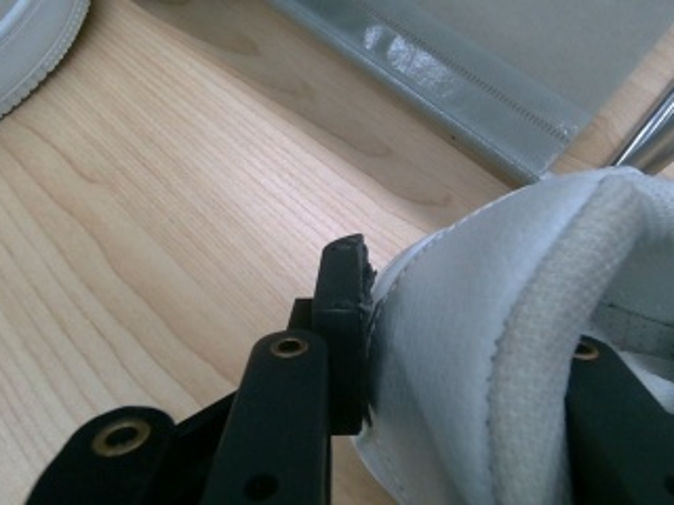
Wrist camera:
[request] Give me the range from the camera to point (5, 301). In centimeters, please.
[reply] roughly 19.0 centimeters
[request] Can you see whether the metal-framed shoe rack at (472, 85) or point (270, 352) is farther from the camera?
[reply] the metal-framed shoe rack at (472, 85)
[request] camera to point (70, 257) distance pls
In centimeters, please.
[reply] roughly 19.4 centimeters
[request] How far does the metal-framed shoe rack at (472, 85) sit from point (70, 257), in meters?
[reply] roughly 0.186 meters
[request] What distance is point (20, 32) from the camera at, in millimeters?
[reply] roughly 203 millimeters
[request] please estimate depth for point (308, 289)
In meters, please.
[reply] roughly 0.181 meters
